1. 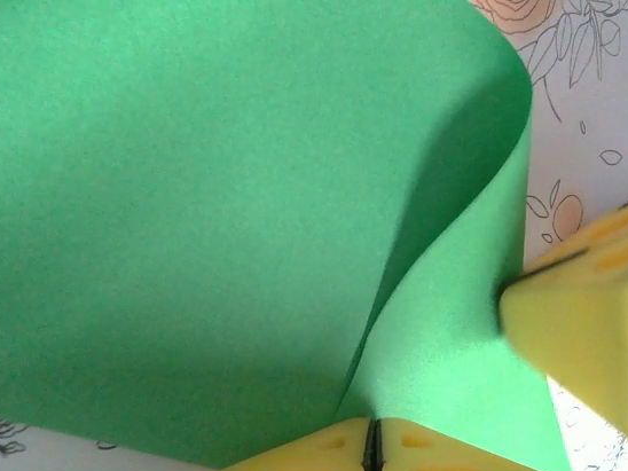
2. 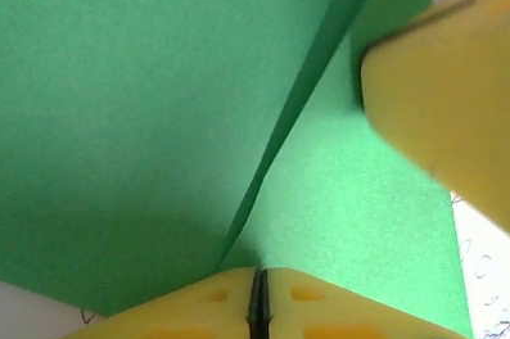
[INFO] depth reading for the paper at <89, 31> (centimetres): 7.5
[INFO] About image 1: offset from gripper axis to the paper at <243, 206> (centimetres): left 2.2, up 4.9
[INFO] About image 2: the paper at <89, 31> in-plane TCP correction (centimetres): left 2.5, up 5.0
